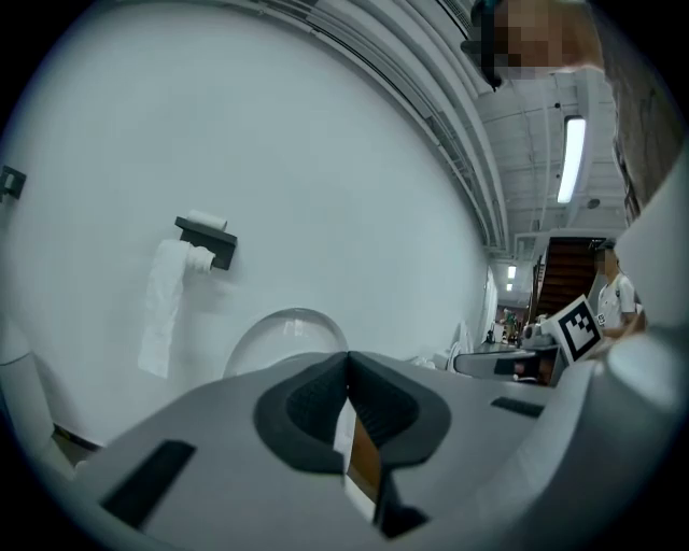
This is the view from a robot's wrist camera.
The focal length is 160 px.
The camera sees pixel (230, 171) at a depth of 42 centimetres.
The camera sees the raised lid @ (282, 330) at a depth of 36 centimetres.
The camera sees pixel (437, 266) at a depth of 124 centimetres.
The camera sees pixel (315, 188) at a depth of 60 centimetres.
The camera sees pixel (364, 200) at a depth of 75 centimetres.
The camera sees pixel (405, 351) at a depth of 101 centimetres.
